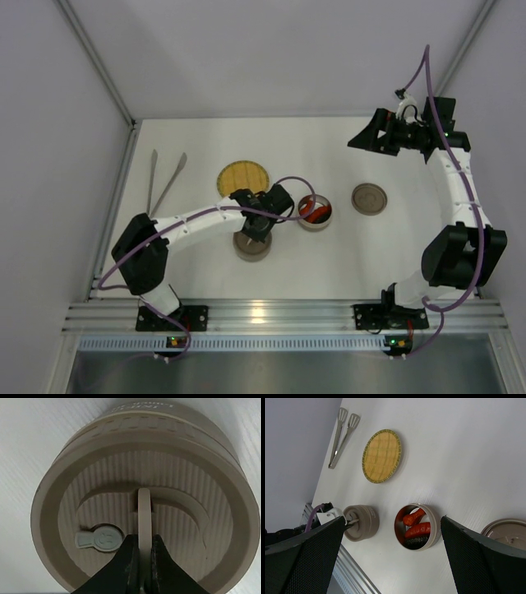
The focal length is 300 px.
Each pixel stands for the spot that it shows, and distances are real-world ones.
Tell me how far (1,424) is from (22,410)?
0.022 meters

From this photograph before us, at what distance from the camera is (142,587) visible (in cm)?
10.3

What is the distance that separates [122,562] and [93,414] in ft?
0.402

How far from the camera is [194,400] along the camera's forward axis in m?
0.179

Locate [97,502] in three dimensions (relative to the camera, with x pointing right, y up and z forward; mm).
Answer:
(-16, -3, 143)

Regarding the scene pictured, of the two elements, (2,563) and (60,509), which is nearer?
(60,509)

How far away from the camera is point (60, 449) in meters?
0.218

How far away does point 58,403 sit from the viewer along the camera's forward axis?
7.91 inches

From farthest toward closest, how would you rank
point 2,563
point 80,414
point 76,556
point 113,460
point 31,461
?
1. point 2,563
2. point 31,461
3. point 80,414
4. point 76,556
5. point 113,460

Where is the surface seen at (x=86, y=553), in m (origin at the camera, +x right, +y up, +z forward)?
(-0.023, -0.030, 0.159)

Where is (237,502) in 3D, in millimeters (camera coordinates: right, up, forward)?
(47, -3, 130)

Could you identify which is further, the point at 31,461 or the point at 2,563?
the point at 2,563

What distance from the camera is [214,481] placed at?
0.128m

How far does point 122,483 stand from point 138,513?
18mm

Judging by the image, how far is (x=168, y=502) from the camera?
0.135 metres

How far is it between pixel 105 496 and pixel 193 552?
5.0 cm

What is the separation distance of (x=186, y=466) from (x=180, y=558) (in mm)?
47

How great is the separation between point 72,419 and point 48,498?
0.078m

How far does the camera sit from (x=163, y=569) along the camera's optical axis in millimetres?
98

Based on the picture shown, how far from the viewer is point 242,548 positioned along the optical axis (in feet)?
0.457

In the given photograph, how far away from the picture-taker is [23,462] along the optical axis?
23.1 centimetres

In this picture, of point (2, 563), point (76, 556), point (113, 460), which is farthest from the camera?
point (2, 563)

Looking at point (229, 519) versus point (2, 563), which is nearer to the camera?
point (229, 519)
